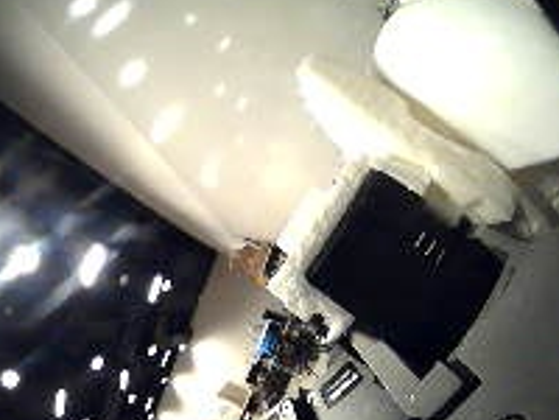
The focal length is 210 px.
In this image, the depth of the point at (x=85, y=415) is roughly 1.63 meters.
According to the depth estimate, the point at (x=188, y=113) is 0.98 meters from the camera.
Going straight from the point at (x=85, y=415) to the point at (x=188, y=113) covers 5.52 meters.
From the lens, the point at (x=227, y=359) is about 4.41 meters away.
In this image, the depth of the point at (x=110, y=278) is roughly 2.75 meters.
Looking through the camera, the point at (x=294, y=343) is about 4.15 meters away.
